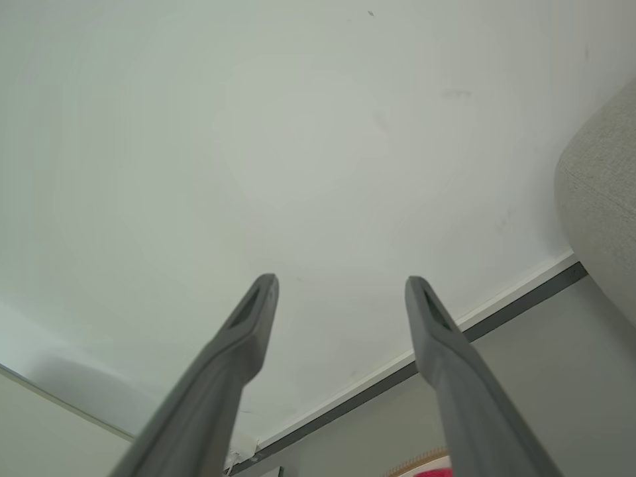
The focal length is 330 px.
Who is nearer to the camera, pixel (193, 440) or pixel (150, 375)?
Pixel (193, 440).
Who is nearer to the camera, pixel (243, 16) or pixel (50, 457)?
Pixel (243, 16).
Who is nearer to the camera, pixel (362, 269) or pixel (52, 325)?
Pixel (362, 269).
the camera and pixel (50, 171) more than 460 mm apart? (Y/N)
Y.
